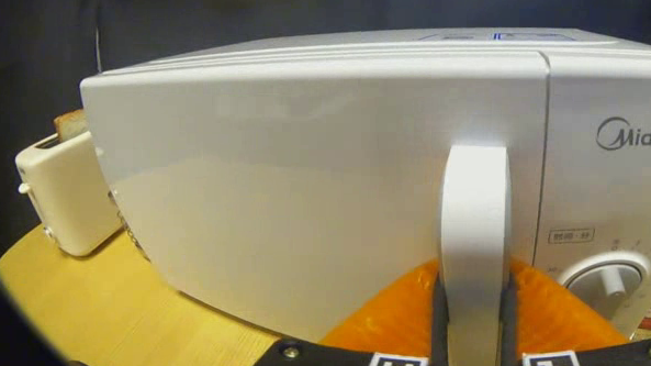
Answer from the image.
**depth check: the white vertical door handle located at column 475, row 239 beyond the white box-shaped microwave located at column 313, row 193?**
no

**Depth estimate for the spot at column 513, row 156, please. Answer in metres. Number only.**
0.102

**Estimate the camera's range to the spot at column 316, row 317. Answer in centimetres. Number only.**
20.8

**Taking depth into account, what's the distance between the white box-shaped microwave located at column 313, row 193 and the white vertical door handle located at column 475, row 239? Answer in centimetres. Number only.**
7.0

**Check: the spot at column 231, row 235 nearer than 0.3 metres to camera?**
yes

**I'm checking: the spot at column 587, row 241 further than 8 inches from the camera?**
no

